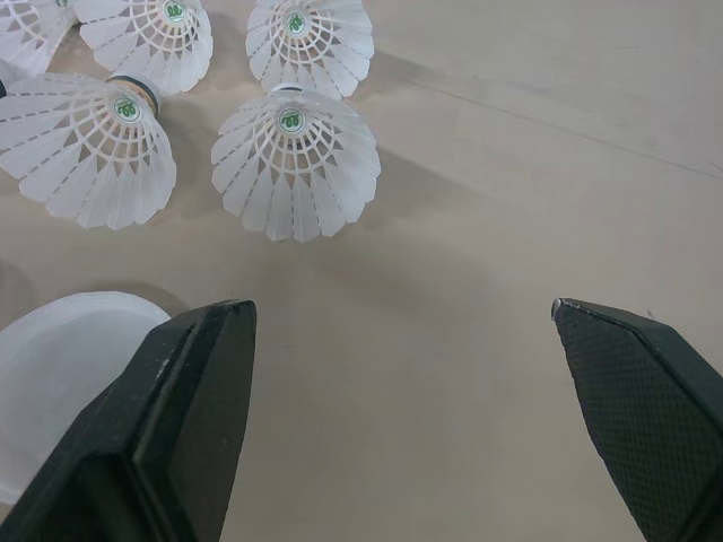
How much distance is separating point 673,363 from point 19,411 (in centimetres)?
17.8

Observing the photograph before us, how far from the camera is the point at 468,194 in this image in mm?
210

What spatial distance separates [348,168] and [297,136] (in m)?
0.027

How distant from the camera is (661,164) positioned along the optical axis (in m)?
0.232

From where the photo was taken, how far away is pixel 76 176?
19.2 centimetres

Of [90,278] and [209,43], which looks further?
[209,43]

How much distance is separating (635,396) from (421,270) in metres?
0.115

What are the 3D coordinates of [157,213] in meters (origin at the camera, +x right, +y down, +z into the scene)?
(-0.089, -0.026, 0.189)

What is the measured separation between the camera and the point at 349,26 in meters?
0.231

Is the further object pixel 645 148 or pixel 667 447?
pixel 645 148

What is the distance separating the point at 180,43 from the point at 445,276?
7.53 inches

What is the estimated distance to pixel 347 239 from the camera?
0.191 metres

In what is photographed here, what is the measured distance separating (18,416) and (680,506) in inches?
6.90

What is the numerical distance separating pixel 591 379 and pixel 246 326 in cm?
7.0

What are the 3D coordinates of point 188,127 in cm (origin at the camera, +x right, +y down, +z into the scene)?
(-8.8, -7.3, 21.9)

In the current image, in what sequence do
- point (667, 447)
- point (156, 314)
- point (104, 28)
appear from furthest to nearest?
point (104, 28) → point (156, 314) → point (667, 447)

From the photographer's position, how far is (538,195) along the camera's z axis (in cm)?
21.2

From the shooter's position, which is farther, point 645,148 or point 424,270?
point 645,148

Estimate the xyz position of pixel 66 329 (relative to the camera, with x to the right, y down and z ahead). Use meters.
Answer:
(-0.107, 0.020, 0.157)

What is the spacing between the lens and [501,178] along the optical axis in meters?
0.217

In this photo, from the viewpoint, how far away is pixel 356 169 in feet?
0.593

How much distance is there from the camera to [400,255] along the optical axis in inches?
7.36

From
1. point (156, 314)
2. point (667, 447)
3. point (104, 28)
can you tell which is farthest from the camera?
point (104, 28)
